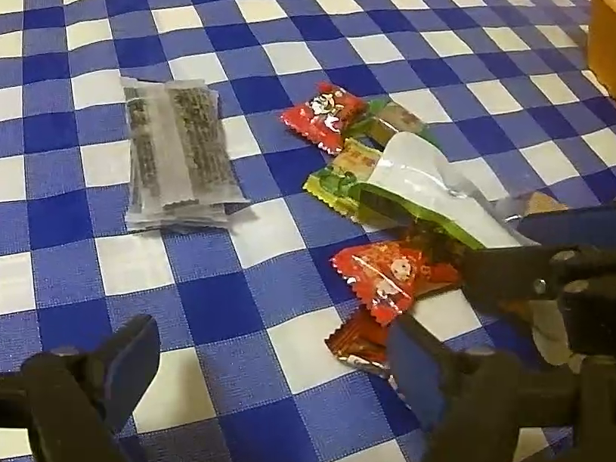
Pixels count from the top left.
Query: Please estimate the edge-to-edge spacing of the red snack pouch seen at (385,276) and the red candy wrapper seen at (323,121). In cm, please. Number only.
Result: 6
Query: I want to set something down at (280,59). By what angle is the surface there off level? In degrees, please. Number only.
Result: 0
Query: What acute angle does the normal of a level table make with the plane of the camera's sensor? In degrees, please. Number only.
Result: 52
